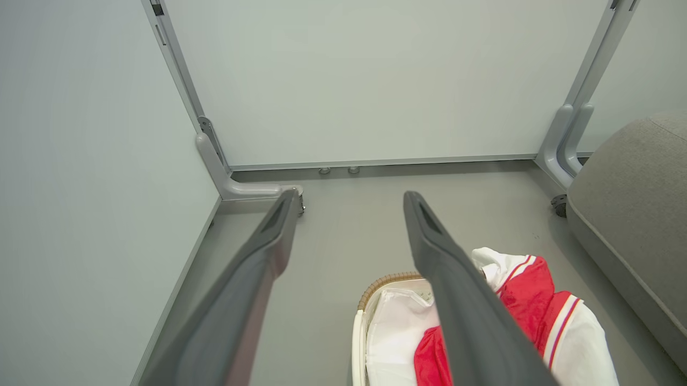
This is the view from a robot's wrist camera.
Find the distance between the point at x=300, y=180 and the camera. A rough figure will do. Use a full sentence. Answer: Along the camera's viewing axis, the point at x=300, y=180 is 83 centimetres out.
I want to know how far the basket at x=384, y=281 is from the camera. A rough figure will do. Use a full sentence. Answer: The basket at x=384, y=281 is at a depth of 40 centimetres.
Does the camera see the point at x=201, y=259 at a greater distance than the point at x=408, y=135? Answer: no
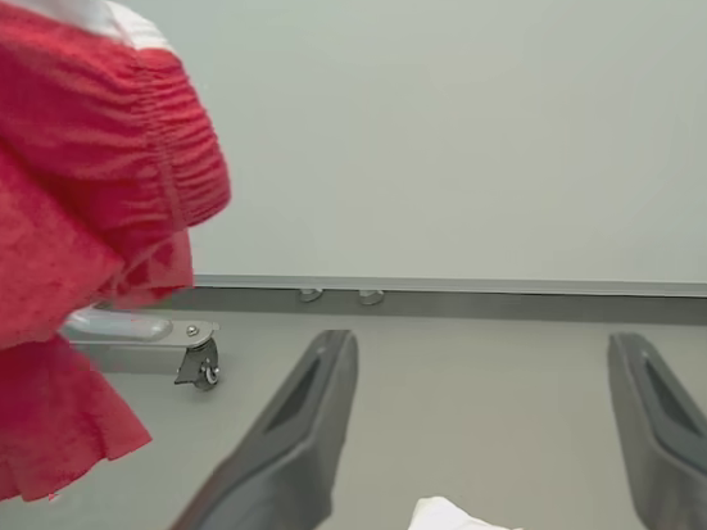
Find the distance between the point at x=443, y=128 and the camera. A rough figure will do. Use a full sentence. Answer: Along the camera's viewing axis, the point at x=443, y=128 is 68 centimetres out.
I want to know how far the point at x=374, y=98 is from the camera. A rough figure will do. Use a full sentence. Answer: The point at x=374, y=98 is at a depth of 69 centimetres.
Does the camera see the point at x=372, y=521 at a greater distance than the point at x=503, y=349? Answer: no
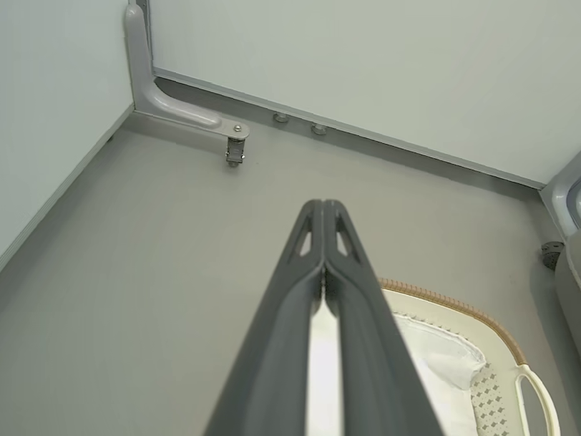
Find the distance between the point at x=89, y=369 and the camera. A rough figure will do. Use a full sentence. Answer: Along the camera's viewing axis, the point at x=89, y=369 is 45 centimetres out.
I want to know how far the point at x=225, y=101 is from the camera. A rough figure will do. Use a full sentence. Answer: The point at x=225, y=101 is at a depth of 82 centimetres.
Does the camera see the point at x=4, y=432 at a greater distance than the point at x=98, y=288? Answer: no
